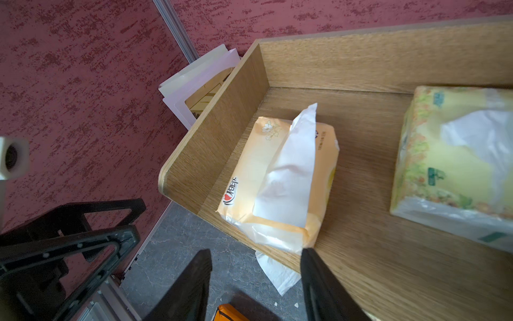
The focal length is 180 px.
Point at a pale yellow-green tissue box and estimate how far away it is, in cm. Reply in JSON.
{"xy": [453, 191], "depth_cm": 13.3}
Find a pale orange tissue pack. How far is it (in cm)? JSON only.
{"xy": [266, 231], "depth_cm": 15.8}
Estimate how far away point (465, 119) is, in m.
0.135
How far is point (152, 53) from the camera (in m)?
0.581
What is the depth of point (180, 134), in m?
0.733
